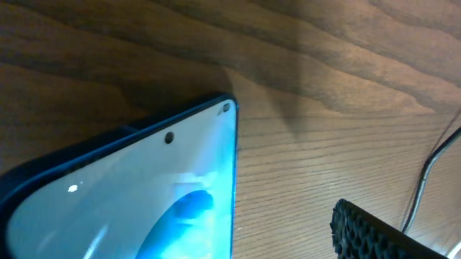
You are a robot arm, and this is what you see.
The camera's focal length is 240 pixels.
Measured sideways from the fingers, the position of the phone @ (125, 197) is 3.0 cm left.
